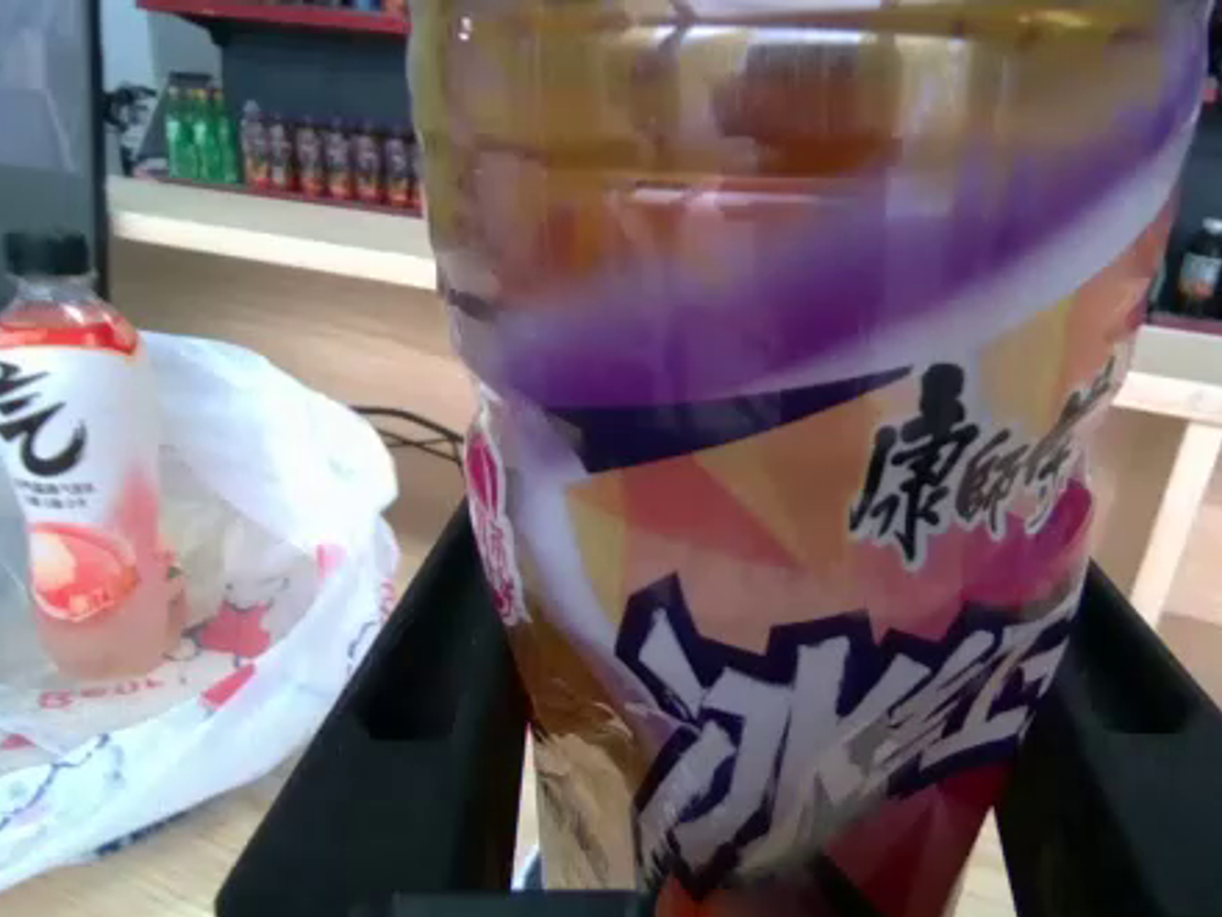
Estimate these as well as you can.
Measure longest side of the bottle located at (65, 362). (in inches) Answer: 8.2 in
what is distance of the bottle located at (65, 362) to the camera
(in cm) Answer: 38.5 cm
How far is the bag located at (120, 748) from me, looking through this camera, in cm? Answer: 33.3 cm
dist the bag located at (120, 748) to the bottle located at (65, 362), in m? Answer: 0.168 m
